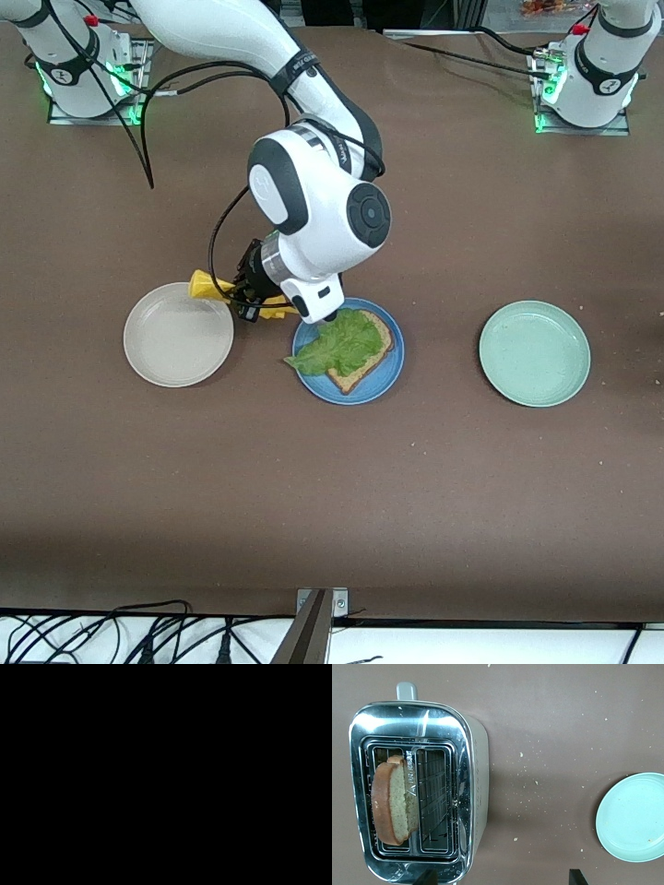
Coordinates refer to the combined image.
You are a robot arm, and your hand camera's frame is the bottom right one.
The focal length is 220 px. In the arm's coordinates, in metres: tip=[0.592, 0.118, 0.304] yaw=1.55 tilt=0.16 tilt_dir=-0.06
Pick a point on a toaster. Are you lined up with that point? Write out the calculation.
Toaster: pixel (473, 764)
Going straight down, the gripper lands at: (513, 782)
Error right in the image ≈ -0.045 m
Error up in the image ≈ 0.063 m
Image right, in the arm's axes = (cos(yaw), sin(yaw)) = (cos(1.55), sin(1.55)) = (0.021, 1.000)
Image up, in the arm's axes = (-sin(yaw), cos(yaw)) = (-1.000, 0.021)
Move = error right × image right + error up × image up = -0.045 × (0.021, 1.000) + 0.063 × (-1.000, 0.021) = (-0.064, -0.044) m
Target = tip + move = (0.592, 0.118) + (-0.064, -0.044) = (0.528, 0.074) m
Length of the move = √((-0.064)² + (-0.044)²) = 0.078 m
Lined up (within 0.02 m)? 0.078 ≥ 0.02, so no
